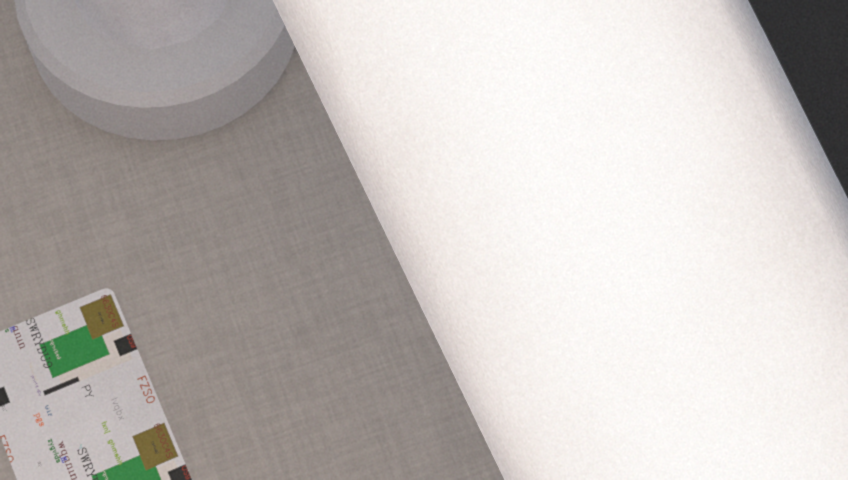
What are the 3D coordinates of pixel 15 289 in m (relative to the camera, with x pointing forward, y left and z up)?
(0.663, 0.144, -0.017)

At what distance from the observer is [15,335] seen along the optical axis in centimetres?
65.6

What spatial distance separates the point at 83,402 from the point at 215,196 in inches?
3.48

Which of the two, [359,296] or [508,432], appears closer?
[508,432]

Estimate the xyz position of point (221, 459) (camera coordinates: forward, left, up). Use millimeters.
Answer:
(640, 69, -75)

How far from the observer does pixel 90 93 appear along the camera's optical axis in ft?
2.154

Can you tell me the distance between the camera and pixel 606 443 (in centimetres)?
23.3

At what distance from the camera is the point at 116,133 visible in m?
0.680

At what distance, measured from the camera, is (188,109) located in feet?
2.170

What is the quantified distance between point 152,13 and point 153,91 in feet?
0.098

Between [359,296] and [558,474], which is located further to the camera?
[359,296]

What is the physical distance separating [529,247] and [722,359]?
27mm

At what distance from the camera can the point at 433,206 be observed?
241 millimetres

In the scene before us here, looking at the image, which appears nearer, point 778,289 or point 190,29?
point 778,289

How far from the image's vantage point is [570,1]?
0.764 ft

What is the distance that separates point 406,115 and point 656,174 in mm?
33

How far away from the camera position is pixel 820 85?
4.803ft

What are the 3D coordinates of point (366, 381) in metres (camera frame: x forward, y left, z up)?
(0.650, 0.020, -0.049)

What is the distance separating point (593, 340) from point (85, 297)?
451 mm

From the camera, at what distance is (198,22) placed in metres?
0.656

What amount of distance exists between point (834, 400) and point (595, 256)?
1.34 inches
